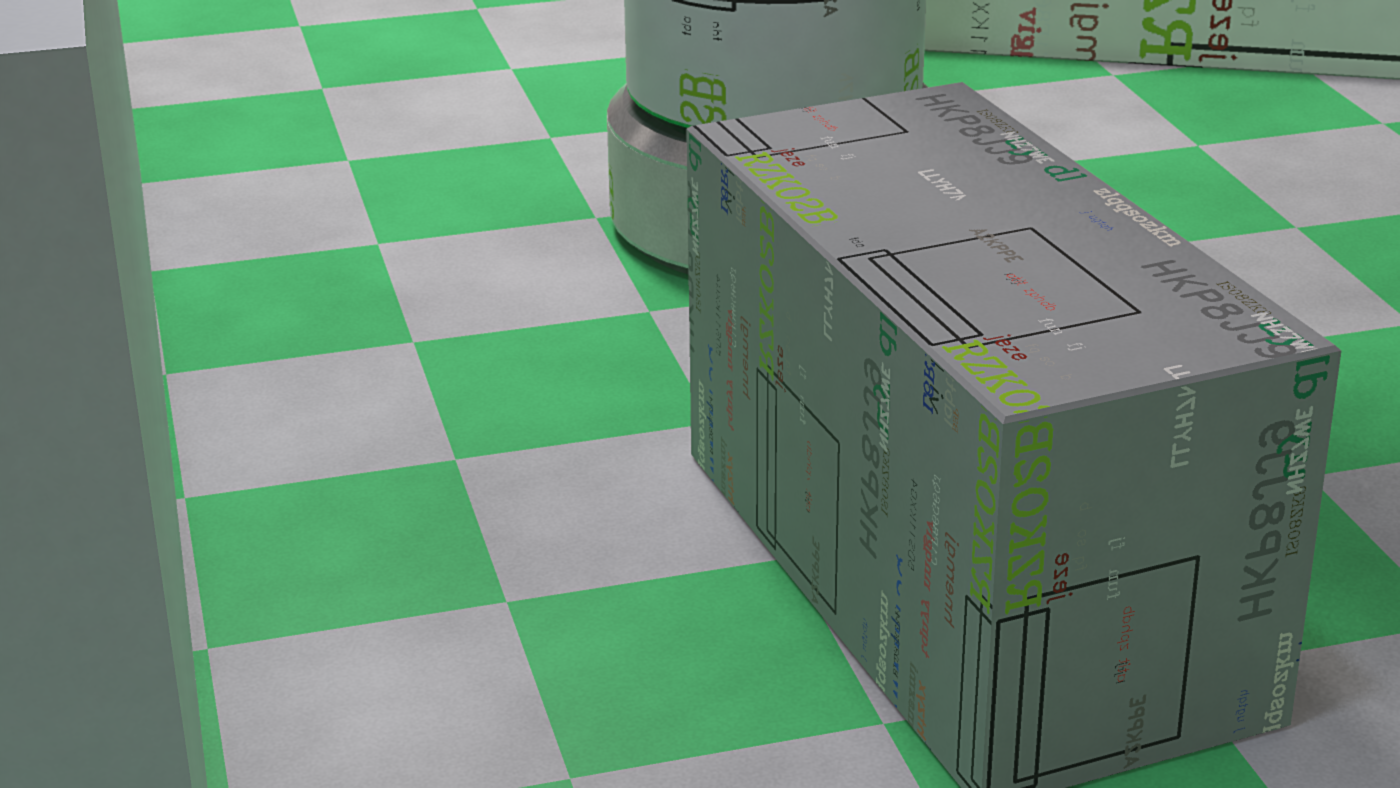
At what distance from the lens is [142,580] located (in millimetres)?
263

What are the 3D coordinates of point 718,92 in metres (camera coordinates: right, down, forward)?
(0.004, -0.071, 0.551)

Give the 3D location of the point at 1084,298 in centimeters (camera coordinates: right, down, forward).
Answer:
(6.5, -1.6, 39.3)

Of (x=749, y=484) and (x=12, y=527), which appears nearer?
(x=12, y=527)

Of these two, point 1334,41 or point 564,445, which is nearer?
point 564,445

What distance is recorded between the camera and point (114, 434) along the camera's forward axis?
254mm

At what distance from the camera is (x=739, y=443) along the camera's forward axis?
1.539 ft

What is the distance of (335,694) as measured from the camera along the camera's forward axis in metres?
0.425

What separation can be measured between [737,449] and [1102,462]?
0.383 ft

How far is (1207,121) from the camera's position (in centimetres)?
66.3

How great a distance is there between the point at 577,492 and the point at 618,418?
0.032 metres

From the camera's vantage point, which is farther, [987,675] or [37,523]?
[987,675]

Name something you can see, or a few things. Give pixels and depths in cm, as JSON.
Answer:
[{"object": "box", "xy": [1005, 433], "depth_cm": 35.8}]

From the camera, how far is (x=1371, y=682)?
1.395 ft

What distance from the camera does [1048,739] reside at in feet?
1.284

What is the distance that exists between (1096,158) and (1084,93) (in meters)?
0.049

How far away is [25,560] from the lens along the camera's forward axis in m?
0.258
